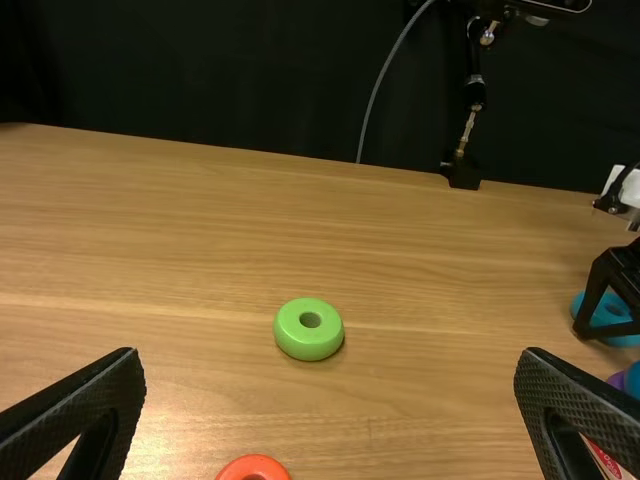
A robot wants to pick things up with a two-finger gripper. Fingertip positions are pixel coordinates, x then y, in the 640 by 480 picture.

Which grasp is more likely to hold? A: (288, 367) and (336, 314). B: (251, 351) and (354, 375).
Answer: A

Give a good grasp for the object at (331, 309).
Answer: [[259, 326], [355, 344]]

